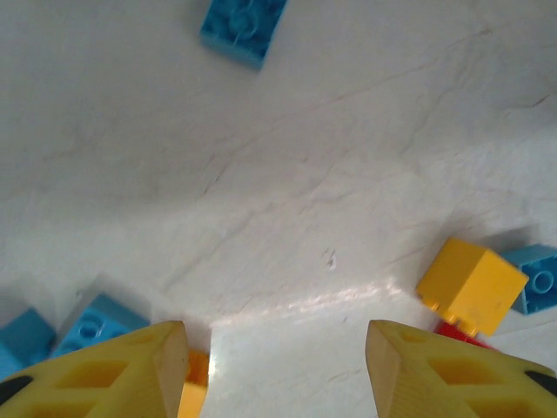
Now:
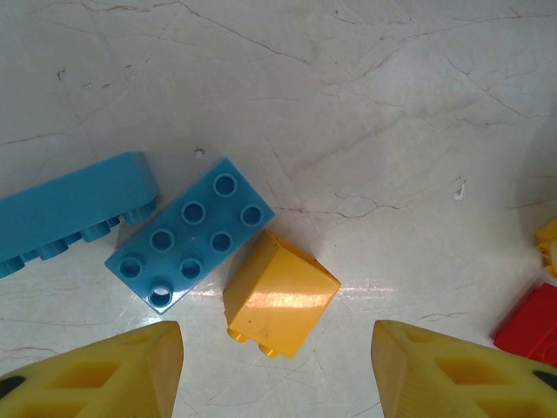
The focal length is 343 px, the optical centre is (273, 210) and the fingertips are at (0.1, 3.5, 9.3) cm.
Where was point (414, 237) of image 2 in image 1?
[299, 314]
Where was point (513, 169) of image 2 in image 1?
[380, 227]
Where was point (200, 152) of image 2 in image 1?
[81, 294]
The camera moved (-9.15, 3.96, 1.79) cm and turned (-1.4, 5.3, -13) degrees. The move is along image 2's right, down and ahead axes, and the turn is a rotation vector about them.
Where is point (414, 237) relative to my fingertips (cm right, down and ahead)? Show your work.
Same point in image 1: (299, 314)
Lens distortion: small
With the camera's turn undone = (299, 314) rotated by (1.4, -5.3, 13) degrees = (244, 305)
Disparity in x = 244 - 414 = -170 px
Pixels from centre = 244 - 273 = -29 px
Depth = (focal length * move right - pixels from centre * move ahead) / disparity = (343 * (-9.15) - (-29) * 1.79) / (-170) = (-3138.45 - (-51.91)) / (-170) = -3086.54 / (-170) = 18.2 cm
Right of the camera = (x - centre x) * depth / focal length = (414 - 273) * 18.2 / 343 = 7.5 cm
Down from the camera = (y - centre y) * depth / focal length = (237 - 210) * 18.2 / 343 = 1.4 cm
Offset = (right, down, depth) - fingertips = (7.5, 1.4, 18.2) - (0.1, 3.5, 9.3) = (7.4, -2.1, 8.9) cm
Would the fingertips close on that exact spot? no
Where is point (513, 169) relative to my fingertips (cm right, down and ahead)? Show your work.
Same point in image 1: (380, 227)
Lens distortion: small
With the camera's turn undone = (380, 227) rotated by (1.4, -5.3, 13) degrees = (341, 238)
Disparity in x = 341 - 513 = -172 px
Pixels from centre = 341 - 273 = 68 px
Depth = (focal length * move right - pixels from centre * move ahead) / disparity = (343 * (-9.15) - 68 * 1.79) / (-172) = (-3138.45 - 121.72) / (-172) = -3260.17 / (-172) = 19.0 cm
Right of the camera ≈ 13.5 cm
Down from the camera ≈ -2.3 cm
Offset = (right, down, depth) - fingertips = (13.5, -2.3, 19.0) - (0.1, 3.5, 9.3) = (13.4, -5.8, 9.7) cm
Would the fingertips close on that exact spot? no
